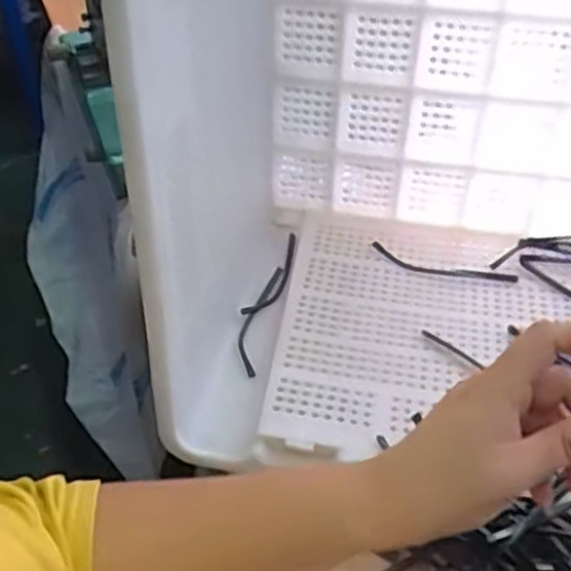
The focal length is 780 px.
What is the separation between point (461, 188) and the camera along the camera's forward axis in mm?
744

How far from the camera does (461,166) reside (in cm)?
73.2

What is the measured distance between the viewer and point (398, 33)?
0.668 meters

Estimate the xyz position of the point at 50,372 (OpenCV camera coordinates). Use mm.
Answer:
(-494, 183, 1628)

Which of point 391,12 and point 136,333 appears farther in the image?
point 136,333

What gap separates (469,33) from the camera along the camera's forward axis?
659 millimetres

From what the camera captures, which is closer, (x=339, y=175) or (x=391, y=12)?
(x=391, y=12)

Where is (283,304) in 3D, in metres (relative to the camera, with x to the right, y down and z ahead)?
(-0.002, 0.017, 0.689)

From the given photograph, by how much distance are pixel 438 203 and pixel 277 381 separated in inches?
10.35

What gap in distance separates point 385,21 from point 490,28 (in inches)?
3.37

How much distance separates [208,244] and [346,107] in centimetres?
21.1

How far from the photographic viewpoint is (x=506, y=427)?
352 mm

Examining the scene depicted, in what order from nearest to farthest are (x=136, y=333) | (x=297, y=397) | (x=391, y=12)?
1. (x=297, y=397)
2. (x=391, y=12)
3. (x=136, y=333)

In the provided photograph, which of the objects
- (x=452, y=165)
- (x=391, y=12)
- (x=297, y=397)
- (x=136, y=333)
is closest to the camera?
(x=297, y=397)

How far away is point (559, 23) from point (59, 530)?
534 mm

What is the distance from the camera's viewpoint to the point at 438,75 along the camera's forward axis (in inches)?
26.97

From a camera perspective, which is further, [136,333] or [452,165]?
[136,333]

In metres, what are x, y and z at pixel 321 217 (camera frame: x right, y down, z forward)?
(0.036, -0.068, 0.790)

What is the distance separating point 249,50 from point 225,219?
0.141 m

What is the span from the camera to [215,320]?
0.639 metres

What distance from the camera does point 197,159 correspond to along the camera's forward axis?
21.02 inches

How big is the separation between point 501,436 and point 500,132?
418 millimetres

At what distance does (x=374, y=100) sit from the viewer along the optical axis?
0.711 metres
